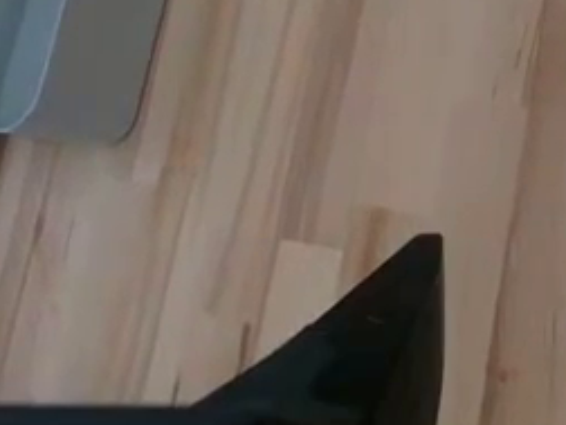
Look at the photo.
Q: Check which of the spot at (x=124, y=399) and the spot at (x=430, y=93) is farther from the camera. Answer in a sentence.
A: The more distant is the spot at (x=124, y=399).
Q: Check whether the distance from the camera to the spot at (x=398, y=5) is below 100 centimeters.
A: yes
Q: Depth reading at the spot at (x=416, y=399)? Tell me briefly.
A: Close to 8.5 centimeters.
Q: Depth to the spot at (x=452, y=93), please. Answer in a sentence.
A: The spot at (x=452, y=93) sits about 39.4 centimeters away.
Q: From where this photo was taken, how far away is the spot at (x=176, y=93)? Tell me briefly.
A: Estimated at 49.6 centimeters.
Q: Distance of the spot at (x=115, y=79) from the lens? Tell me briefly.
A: Approximately 48.8 centimeters.
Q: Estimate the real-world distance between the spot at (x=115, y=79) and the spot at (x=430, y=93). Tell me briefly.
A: Roughly 20.4 centimeters in a straight line.
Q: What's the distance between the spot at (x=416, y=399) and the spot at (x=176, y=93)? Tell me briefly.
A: About 43.1 centimeters, straight-line.
